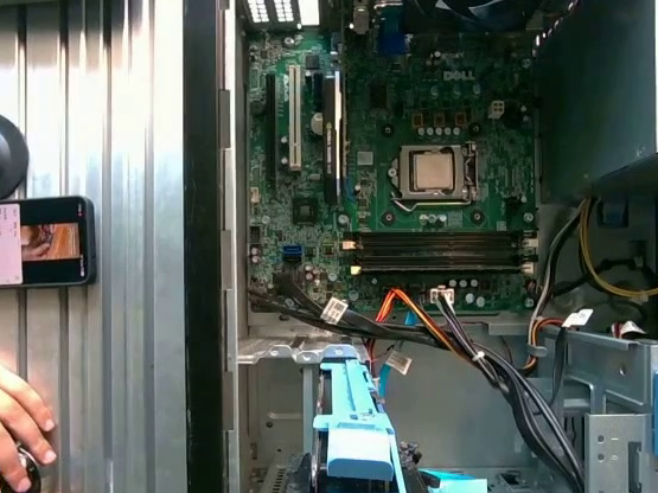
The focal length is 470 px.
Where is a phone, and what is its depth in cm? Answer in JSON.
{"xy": [14, 242], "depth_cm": 41.6}
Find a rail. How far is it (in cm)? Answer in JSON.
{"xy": [355, 434], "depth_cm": 13.2}
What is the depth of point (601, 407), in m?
0.299
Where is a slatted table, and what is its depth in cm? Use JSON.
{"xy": [122, 154], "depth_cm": 42.3}
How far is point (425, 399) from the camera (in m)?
0.420
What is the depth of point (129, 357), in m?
0.424
